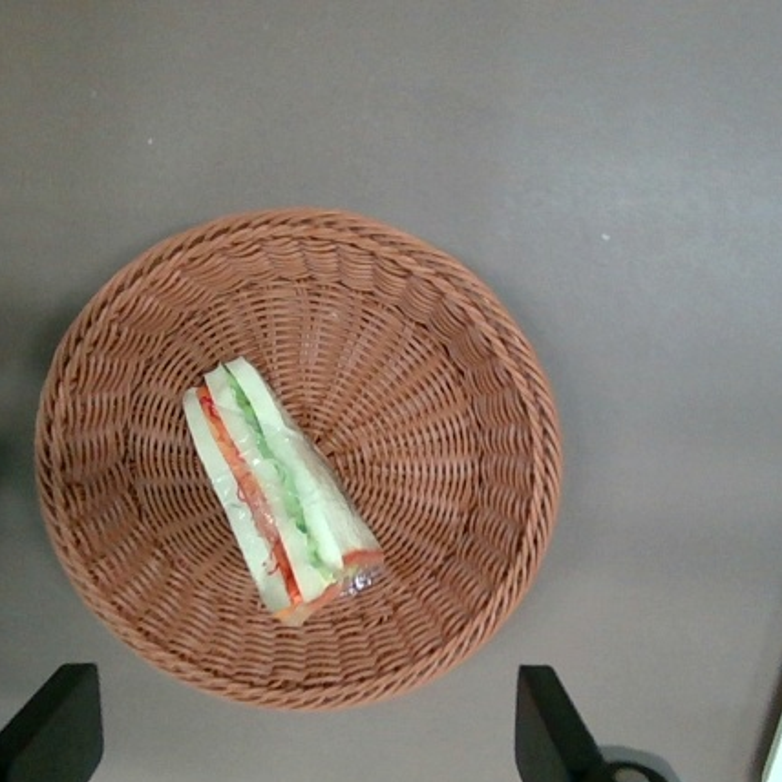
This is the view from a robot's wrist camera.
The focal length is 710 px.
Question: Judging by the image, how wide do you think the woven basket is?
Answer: 28.8 cm

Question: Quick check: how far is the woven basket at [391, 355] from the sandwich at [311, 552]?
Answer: 13.5 cm

